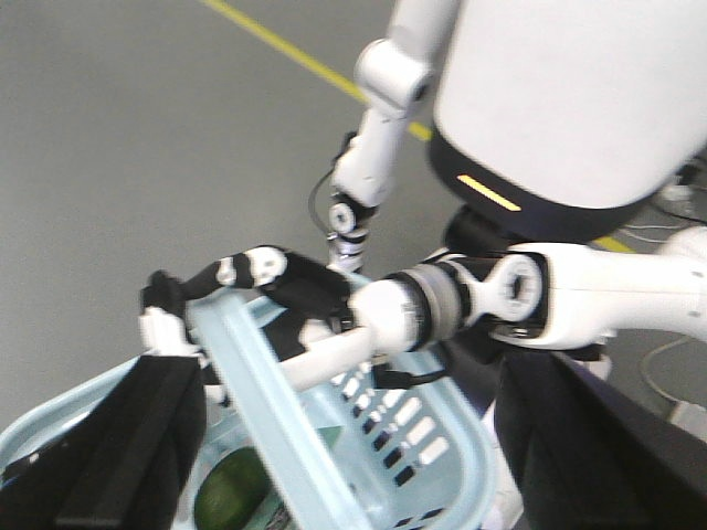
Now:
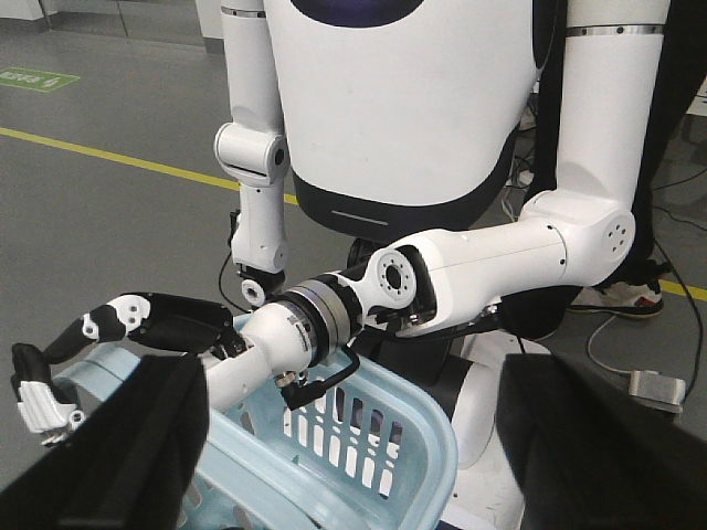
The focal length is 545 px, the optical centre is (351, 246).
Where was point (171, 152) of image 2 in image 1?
[293, 32]
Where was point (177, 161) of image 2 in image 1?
[296, 43]
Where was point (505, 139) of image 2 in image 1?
[685, 161]
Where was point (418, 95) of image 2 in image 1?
[613, 89]
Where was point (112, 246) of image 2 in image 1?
[214, 112]
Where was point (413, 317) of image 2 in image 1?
[521, 331]
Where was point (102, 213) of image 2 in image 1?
[213, 76]
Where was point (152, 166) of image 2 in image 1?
[272, 41]
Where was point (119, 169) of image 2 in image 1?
[240, 35]
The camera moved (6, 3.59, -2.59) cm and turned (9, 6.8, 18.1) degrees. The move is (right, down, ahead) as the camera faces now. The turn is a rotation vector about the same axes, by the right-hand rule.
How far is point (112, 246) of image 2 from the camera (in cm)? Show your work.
In image 1: (214, 112)
Lens distortion: small
Corrected for the turn = (214, 112) rotated by (-9, -6.8, -18.1) degrees = (124, 255)
Shift in x = 124 - 112 = 12 px
Pixels from centre = 124 - 351 = -227 px
Depth = (focal length · move right - pixels from centre · move ahead) / shift = (545 · 6 - (-227) · (-2.59)) / 12 = (3270 - 587.93) / 12 = 2682.07 / 12 = 223.5 cm
